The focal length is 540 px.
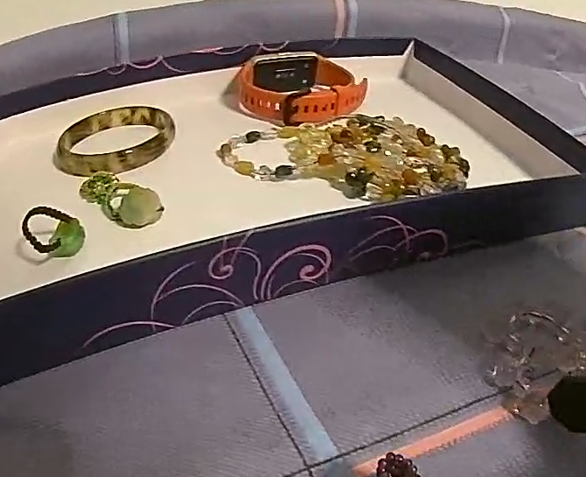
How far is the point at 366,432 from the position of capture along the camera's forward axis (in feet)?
0.46

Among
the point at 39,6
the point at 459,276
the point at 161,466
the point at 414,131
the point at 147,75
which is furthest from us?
the point at 39,6

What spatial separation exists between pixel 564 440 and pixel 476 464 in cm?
3.1

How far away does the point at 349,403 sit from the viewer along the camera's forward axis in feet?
0.48

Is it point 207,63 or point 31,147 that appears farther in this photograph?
point 207,63

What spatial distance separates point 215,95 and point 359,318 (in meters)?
0.19

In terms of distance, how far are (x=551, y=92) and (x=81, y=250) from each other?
1.160ft

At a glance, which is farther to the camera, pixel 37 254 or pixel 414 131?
pixel 414 131

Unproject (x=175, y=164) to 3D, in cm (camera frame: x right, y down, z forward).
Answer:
(-5.6, -3.7, 25.2)

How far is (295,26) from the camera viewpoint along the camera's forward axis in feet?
1.29

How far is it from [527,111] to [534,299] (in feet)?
0.42

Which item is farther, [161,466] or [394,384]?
[394,384]

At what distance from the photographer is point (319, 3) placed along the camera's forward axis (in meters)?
0.40

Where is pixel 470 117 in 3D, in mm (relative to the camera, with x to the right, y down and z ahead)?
(103, -77, 307)

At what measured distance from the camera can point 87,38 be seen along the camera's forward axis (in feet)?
1.12

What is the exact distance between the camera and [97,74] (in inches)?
11.32

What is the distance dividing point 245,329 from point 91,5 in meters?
0.30

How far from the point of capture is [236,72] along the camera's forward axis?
1.047 feet

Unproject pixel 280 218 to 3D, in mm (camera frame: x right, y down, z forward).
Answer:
(-5, -8, 218)

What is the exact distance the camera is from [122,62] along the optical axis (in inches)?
13.94

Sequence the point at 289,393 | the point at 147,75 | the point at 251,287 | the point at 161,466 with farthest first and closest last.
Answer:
the point at 147,75 → the point at 251,287 → the point at 289,393 → the point at 161,466

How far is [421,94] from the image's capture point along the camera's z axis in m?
0.34

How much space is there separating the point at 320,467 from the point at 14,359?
99mm
